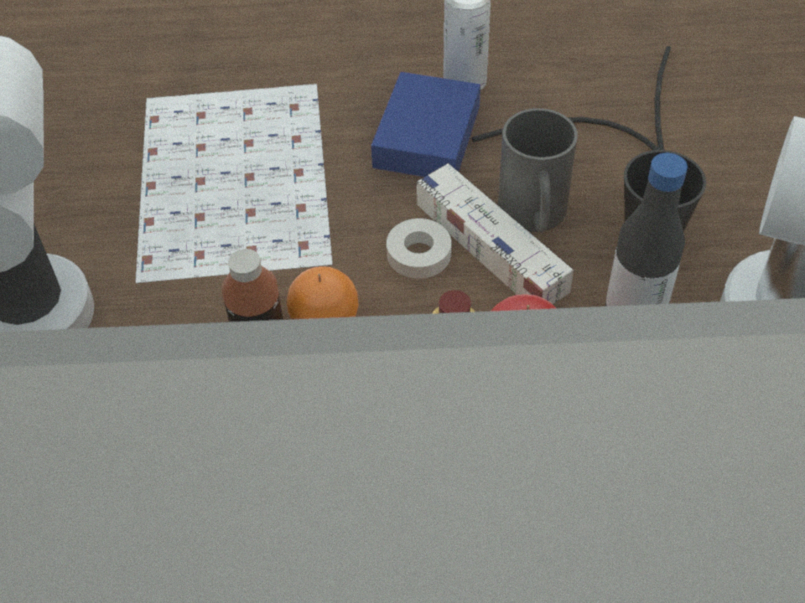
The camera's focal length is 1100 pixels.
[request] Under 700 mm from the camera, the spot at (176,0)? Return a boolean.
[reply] false
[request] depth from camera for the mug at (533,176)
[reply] 1142 mm
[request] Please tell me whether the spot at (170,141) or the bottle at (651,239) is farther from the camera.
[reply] the spot at (170,141)
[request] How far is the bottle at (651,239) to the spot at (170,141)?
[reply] 610 mm
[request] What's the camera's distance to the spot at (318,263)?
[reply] 1186 mm
